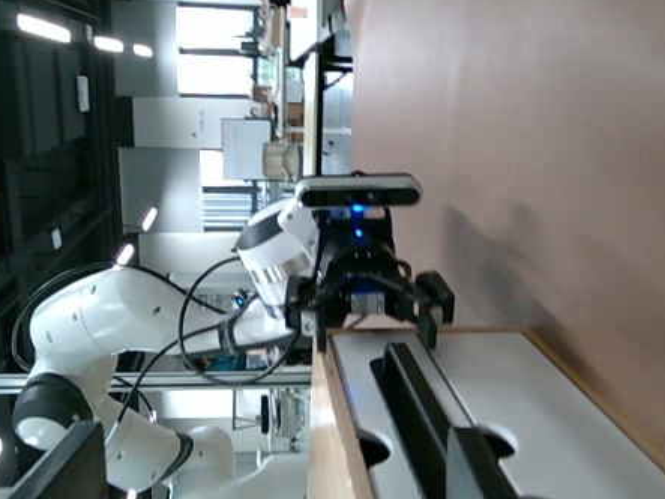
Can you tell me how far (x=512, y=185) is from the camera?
602 millimetres

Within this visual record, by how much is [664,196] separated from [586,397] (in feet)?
0.53

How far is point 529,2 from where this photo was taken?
21.99 inches

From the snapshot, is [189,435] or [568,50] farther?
[189,435]

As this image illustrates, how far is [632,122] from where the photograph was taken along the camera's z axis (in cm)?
41.3

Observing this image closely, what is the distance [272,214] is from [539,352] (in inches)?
11.99

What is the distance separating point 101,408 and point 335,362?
0.53 m

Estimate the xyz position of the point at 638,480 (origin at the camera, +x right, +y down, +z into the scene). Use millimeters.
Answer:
(183, 138, 355)

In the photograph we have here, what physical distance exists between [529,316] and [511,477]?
0.818 feet

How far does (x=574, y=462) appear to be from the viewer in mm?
367

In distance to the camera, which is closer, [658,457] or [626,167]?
[658,457]

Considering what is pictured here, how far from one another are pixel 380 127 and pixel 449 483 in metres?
1.07

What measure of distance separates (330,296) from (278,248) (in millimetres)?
121

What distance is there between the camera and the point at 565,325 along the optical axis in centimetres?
50.8

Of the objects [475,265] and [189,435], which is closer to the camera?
[475,265]

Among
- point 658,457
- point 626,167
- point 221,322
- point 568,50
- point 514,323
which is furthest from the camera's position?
point 221,322

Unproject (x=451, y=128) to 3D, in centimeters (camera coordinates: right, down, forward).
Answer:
(16.0, -16.3, 78.1)

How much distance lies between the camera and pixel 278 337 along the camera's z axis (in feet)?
2.12

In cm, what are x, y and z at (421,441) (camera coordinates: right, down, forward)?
(5.6, 12.2, 37.7)

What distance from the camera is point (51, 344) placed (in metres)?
0.71

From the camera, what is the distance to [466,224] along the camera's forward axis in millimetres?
732

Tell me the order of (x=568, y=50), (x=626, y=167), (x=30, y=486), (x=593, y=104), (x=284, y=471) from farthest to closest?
(x=284, y=471)
(x=568, y=50)
(x=593, y=104)
(x=626, y=167)
(x=30, y=486)

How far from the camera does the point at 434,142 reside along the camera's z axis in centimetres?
84.6
